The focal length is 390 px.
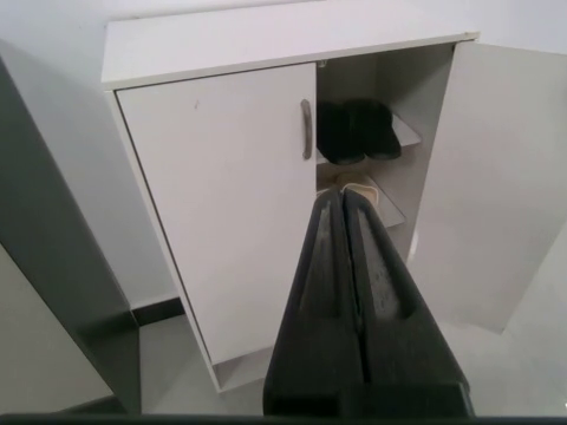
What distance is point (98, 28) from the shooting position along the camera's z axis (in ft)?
2.72

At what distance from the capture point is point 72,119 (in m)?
0.94

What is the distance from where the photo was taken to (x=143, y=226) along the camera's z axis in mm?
1196

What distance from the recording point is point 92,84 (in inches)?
34.79

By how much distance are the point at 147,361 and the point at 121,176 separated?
2.124 feet

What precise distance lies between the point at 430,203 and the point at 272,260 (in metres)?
0.42

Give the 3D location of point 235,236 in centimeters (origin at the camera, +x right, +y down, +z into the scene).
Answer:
(-9.8, 5.1, 81.6)

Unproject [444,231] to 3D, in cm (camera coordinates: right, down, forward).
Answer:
(42.5, 5.1, 98.6)

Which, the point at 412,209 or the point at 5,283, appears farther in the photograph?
the point at 412,209

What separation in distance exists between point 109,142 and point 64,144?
9.8 cm

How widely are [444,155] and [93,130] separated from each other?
83.4 centimetres

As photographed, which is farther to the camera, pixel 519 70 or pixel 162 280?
pixel 162 280

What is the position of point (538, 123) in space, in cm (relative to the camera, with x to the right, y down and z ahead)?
(49.8, -17.5, 71.8)

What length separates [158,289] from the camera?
55.94 inches

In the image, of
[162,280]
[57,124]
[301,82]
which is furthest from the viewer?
[162,280]

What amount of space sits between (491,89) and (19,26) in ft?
3.06

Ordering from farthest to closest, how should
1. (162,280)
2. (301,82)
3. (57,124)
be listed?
(162,280) > (57,124) > (301,82)

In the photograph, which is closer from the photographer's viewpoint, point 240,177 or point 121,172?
point 240,177

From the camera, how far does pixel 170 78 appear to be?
0.58 meters

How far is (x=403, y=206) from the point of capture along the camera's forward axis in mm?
1047

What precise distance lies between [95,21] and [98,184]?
416 millimetres

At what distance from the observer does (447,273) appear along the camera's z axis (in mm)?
1074

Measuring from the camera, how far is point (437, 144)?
0.85m
